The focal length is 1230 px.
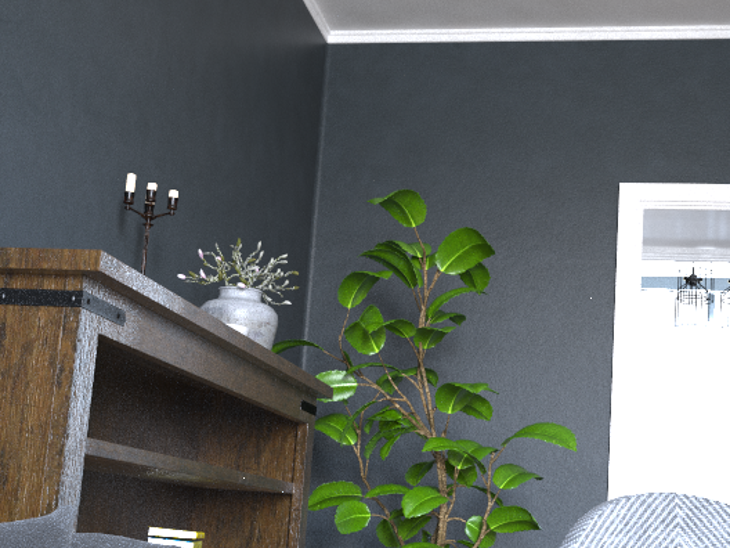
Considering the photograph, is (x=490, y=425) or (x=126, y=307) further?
(x=490, y=425)

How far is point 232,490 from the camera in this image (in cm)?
397

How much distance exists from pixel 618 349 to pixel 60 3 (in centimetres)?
296

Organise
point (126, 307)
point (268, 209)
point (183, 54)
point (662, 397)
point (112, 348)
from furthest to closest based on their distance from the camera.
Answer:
1. point (662, 397)
2. point (268, 209)
3. point (183, 54)
4. point (112, 348)
5. point (126, 307)

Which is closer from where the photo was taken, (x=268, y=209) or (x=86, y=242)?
(x=86, y=242)

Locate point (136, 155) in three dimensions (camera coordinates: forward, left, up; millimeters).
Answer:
(3563, 665, 342)

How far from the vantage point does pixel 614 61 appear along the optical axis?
549 centimetres

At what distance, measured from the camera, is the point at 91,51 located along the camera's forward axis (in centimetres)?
325

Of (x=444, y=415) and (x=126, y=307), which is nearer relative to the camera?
(x=126, y=307)

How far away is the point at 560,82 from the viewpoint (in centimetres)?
552

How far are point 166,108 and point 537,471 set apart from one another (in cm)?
234

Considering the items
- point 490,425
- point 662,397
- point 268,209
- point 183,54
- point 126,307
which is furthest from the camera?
point 662,397

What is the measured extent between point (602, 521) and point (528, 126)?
12.0 feet

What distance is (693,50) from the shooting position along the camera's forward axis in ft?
17.8

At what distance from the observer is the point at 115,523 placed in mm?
3365

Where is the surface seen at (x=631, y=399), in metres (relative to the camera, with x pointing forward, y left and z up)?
(5.13, -1.11, -0.52)

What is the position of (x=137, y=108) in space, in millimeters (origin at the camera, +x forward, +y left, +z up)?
(3564, 660, 478)

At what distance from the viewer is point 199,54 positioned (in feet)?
13.4

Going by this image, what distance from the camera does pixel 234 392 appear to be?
10.4 feet

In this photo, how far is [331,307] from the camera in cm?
550

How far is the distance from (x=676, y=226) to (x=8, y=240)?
12.2ft

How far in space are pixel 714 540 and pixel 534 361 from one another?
10.5ft

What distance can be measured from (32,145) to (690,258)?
13.3ft
